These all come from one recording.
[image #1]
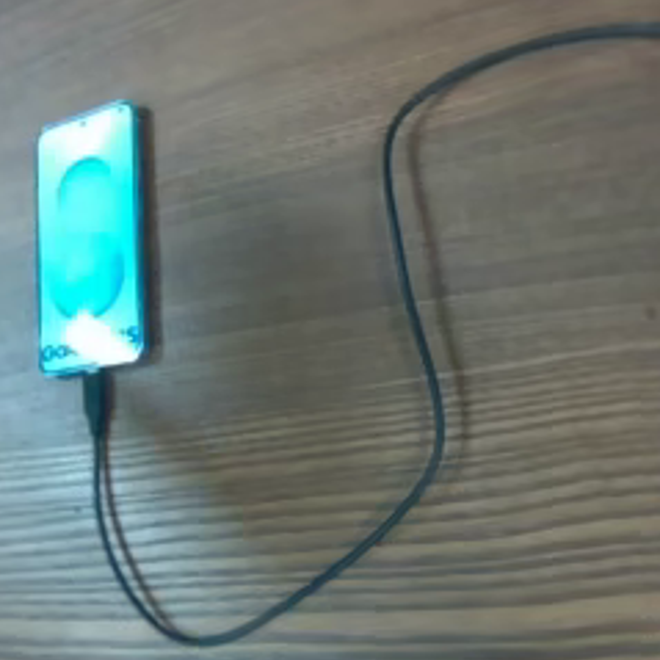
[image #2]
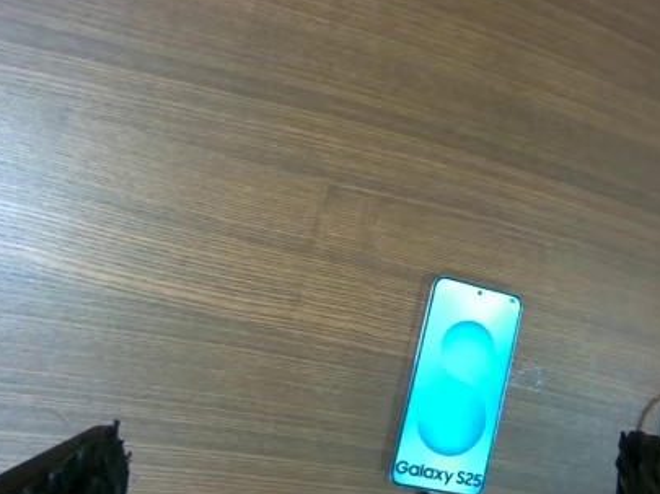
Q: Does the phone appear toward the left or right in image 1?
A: Left
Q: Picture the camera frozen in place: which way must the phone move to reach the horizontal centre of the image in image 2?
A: Left
